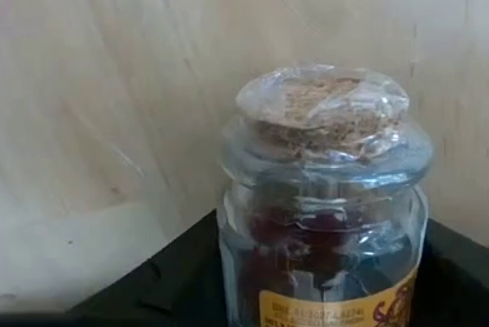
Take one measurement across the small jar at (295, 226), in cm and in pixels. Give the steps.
Actual size: about 3.9 cm
Endpoints: (219, 220), (423, 236)
Size in the image = sqrt((423 - 219)^2 + (236 - 220)^2) = 205 px
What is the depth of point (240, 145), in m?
0.073
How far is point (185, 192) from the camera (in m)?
0.099
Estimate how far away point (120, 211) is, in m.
0.101
